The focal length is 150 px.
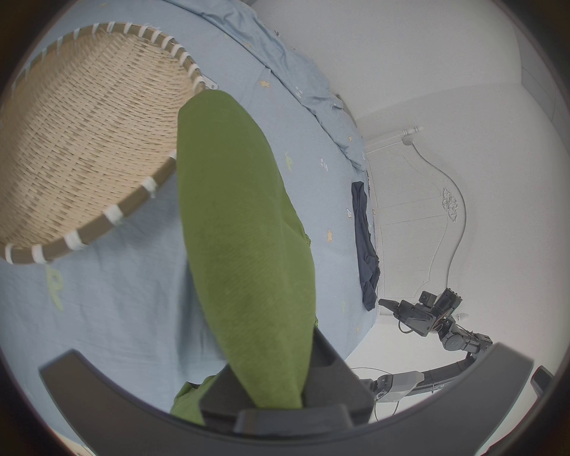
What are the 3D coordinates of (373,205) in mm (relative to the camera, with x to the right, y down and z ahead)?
(667, -173, 1060)

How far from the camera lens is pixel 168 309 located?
127 mm

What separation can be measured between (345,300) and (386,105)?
6.309ft

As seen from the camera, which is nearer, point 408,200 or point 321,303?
point 321,303

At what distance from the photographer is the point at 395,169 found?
3.232 feet

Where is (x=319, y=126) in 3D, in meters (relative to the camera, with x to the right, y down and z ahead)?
(0.139, -0.405, 0.538)

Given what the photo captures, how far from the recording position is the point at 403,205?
0.898 metres

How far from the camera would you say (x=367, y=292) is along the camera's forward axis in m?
0.611

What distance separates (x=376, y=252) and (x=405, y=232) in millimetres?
241

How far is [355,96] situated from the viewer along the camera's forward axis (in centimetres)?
115.5

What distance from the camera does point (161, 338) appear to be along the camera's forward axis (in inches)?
4.40

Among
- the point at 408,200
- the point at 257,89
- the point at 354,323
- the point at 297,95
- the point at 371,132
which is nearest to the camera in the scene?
the point at 257,89

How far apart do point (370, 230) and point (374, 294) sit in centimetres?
41.2

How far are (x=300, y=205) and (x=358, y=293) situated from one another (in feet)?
1.549

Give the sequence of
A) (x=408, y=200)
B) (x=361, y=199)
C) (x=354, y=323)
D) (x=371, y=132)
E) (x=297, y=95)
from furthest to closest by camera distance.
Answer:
1. (x=371, y=132)
2. (x=408, y=200)
3. (x=361, y=199)
4. (x=354, y=323)
5. (x=297, y=95)

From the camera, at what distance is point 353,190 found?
68.6cm

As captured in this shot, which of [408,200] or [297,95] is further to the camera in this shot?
[408,200]

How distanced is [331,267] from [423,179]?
1.039 metres

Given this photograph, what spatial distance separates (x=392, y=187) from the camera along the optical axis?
97.6 centimetres

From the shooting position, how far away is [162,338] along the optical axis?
11.3 centimetres

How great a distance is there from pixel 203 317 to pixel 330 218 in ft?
1.304

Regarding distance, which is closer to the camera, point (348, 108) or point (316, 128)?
point (316, 128)

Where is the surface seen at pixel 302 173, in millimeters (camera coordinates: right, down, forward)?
(43, -137, 369)
